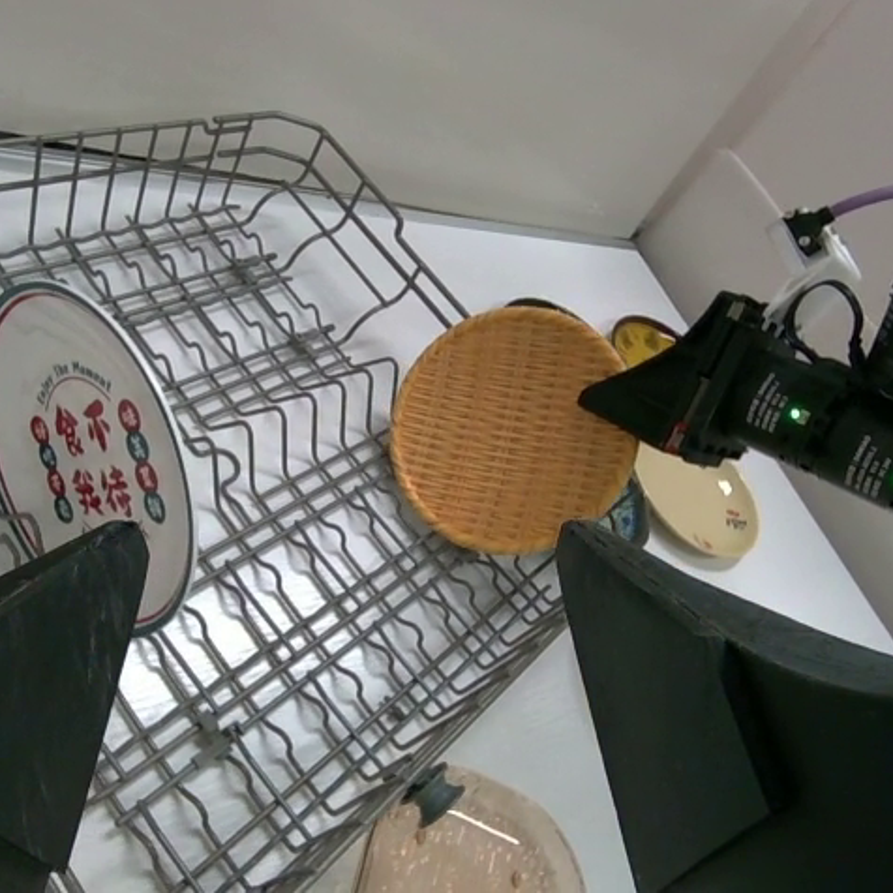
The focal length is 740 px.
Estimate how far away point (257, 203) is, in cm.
62.0
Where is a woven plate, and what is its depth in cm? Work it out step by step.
Location: (498, 456)
Endpoints: (513, 308), (513, 552)
Size in pixels = 552 - 308 = 244 px
Real size: about 17.0 cm
Distance = focal length * real size / size in pixels = 740 * 17.0 / 244 = 51.6 cm
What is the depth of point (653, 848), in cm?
9.9
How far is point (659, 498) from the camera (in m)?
0.674
